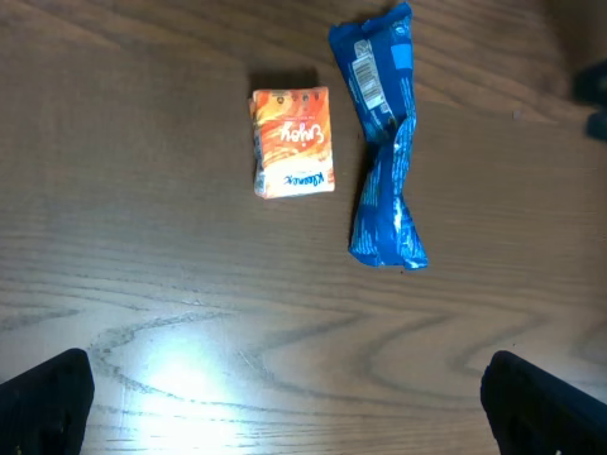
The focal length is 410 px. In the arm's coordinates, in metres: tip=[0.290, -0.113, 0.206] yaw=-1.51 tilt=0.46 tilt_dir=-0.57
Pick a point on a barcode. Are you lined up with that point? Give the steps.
Barcode: at (367, 77)
Where the gripper would land: (201, 247)
Error right in the image ~ 0.114 m
Error up in the image ~ 0.124 m
Image right, in the arm's axes = (cos(yaw), sin(yaw)) = (cos(-1.51), sin(-1.51)) = (0.061, -0.998)
Image up, in the arm's axes = (-sin(yaw), cos(yaw)) = (0.998, 0.061)
Move = error right * image right + error up * image up = 0.114 * (0.061, -0.998) + 0.124 * (0.998, 0.061) = (0.131, -0.106) m
New position = tip + move = (0.290, -0.113) + (0.131, -0.106) = (0.421, -0.219) m
Length of the move = sqrt(0.131**2 + (-0.106)**2) = 0.169 m
Lined up (within 0.02 m)? 0.169 >= 0.02, so no
